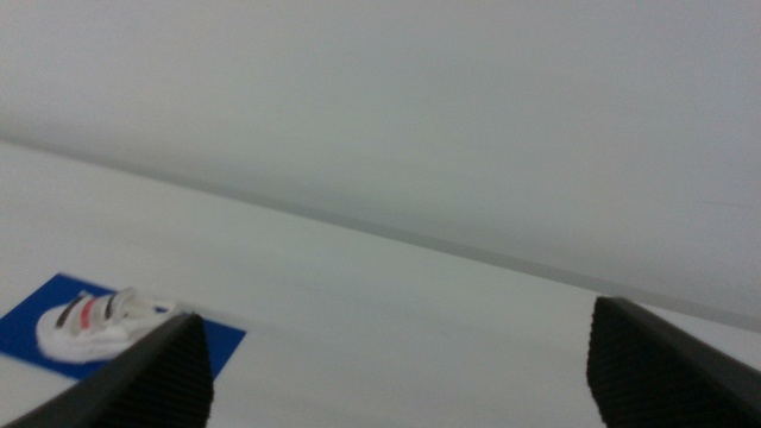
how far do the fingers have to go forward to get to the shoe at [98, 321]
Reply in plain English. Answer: The forward distance from the fingertips along the gripper's axis to the shoe at [98, 321] is 27.5 centimeters.
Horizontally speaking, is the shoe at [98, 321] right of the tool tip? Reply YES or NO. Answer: NO
